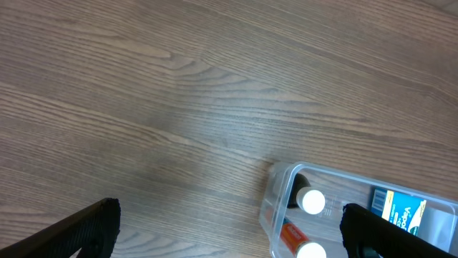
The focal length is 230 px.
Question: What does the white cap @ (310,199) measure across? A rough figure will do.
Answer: 3 cm.

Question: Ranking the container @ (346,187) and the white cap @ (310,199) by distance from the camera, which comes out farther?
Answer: The container.

